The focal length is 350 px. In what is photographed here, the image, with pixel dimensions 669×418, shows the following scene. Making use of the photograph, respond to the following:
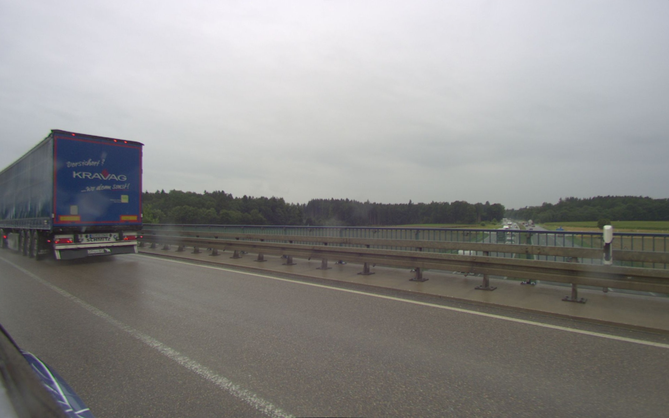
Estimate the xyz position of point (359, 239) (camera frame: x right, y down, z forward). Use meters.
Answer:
(0.71, 0.72, 8.15)

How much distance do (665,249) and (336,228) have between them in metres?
6.65

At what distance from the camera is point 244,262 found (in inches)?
411

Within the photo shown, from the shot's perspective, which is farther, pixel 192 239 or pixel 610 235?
pixel 192 239

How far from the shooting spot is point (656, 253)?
4.80m

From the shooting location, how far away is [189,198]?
1172 cm

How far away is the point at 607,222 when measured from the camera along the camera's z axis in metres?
5.04

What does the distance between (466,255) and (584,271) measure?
1713mm

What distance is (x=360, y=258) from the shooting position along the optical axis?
25.5ft

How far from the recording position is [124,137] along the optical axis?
35.0 feet

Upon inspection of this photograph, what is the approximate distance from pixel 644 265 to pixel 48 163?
14.7m

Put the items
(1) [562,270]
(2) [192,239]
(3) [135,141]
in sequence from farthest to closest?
(2) [192,239] → (3) [135,141] → (1) [562,270]

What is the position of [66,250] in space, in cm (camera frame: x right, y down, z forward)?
(-842, 133, 1114)

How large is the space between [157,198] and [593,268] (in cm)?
1161

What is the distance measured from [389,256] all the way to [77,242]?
8.76m

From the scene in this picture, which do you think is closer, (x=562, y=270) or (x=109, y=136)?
(x=562, y=270)

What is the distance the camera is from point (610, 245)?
5775 mm

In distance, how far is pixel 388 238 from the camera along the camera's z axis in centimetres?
763

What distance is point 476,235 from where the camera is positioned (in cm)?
719

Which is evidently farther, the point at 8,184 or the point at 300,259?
the point at 8,184

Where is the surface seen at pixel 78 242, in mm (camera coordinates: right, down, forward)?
(-7151, 978, 9909)

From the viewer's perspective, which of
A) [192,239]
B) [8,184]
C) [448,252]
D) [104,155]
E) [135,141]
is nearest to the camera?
[448,252]

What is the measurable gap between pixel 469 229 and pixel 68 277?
33.4 feet
